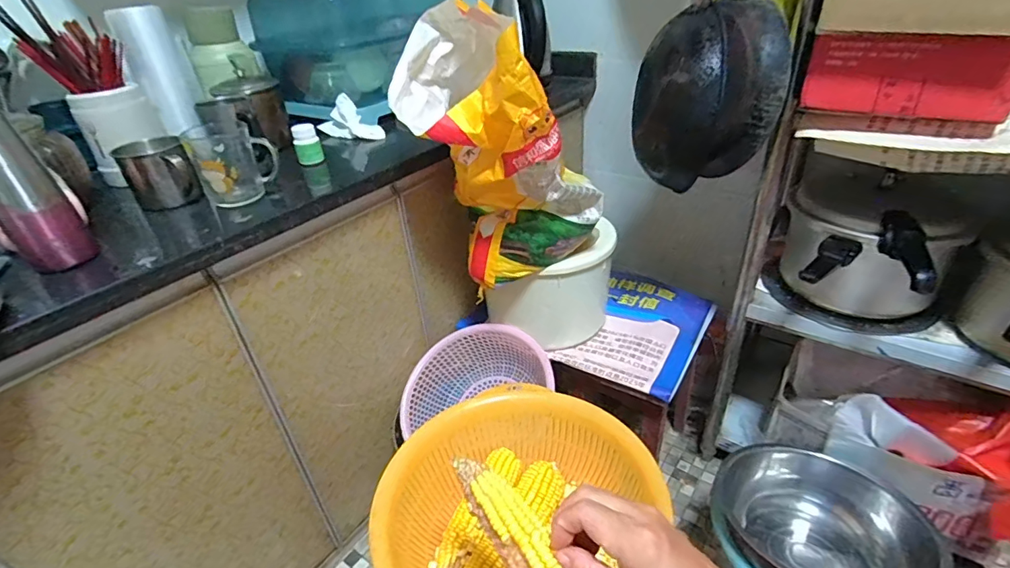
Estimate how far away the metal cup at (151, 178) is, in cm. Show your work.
Opposite edges: (142, 140), (178, 207)
Real span ≈ 11.3 cm
Span in pixels = √((178 - 142)² + (207 - 140)²) = 76 px
Focal length ≈ 490 px
Depth = focal length · real span / span in pixels = 490 · 11.3 / 76 = 72.9 cm
